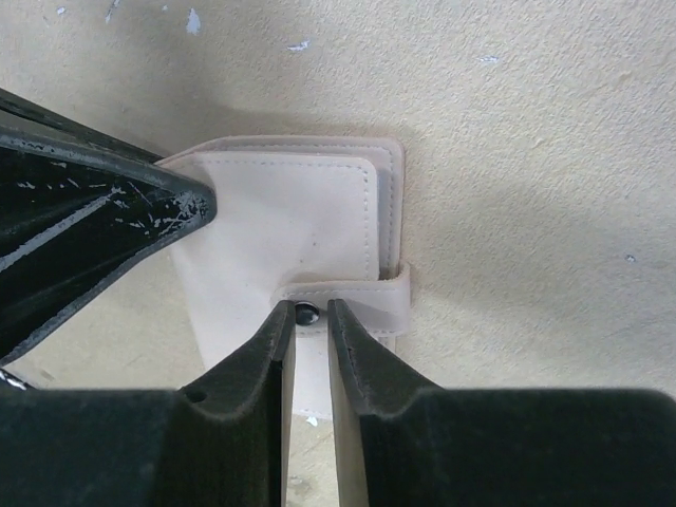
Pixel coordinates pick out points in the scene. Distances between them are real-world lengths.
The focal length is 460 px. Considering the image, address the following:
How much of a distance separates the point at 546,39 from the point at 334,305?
0.298ft

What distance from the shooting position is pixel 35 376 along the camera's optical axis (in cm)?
25.7

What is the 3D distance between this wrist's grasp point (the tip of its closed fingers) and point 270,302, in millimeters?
19

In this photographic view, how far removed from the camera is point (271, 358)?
93mm

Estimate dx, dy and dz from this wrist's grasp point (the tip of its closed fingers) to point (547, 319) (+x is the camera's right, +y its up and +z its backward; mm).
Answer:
(78, -4, -4)

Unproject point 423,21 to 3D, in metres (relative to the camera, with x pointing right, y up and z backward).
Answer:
(0.023, 0.064, -0.128)

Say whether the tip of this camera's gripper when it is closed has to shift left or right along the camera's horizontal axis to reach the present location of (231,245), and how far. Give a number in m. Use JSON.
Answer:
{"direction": "left", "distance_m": 0.027}

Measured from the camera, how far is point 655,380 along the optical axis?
5.97 inches

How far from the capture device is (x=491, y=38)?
0.410ft

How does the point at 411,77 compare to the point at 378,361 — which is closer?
the point at 378,361

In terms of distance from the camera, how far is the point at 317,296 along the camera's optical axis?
0.499 feet

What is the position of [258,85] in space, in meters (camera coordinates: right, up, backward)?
(-0.026, 0.054, -0.148)

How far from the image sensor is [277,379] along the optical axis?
8.6 cm

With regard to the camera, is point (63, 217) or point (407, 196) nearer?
point (63, 217)

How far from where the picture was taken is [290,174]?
0.450 feet

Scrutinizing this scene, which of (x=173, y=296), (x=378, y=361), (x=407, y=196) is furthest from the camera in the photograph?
(x=173, y=296)

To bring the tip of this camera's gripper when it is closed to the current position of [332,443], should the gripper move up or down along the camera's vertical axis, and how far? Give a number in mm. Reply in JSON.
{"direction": "down", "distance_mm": 69}

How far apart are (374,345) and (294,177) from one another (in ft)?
0.197

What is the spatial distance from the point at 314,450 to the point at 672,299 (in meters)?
0.154

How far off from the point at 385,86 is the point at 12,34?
0.143 metres

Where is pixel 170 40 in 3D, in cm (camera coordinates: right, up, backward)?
(-5.6, 7.1, -15.0)

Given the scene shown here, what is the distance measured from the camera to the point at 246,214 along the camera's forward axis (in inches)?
5.77

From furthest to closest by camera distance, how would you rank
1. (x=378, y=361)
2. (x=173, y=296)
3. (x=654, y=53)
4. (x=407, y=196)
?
(x=173, y=296)
(x=407, y=196)
(x=654, y=53)
(x=378, y=361)

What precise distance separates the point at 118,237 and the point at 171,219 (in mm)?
16

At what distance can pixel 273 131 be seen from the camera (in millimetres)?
153

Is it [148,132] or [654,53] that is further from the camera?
[148,132]

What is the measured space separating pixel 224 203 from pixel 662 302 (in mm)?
138
